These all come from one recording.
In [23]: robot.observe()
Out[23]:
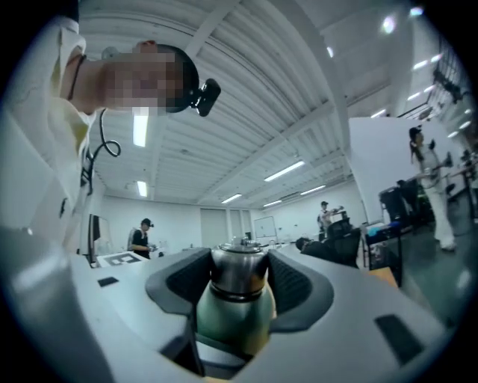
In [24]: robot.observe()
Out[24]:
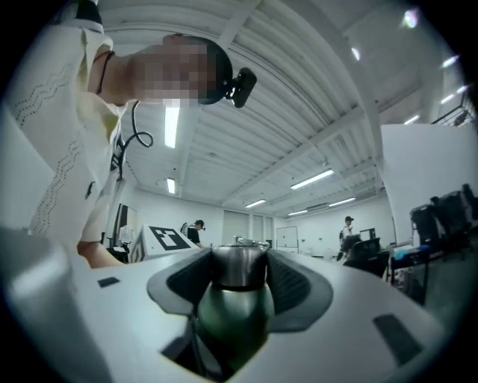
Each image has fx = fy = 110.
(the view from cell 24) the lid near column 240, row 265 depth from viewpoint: 8 centimeters
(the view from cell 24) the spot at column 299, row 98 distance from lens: 118 centimeters
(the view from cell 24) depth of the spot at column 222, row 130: 180 centimeters
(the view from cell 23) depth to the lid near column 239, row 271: 8 centimeters
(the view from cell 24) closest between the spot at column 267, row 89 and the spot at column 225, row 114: the spot at column 267, row 89
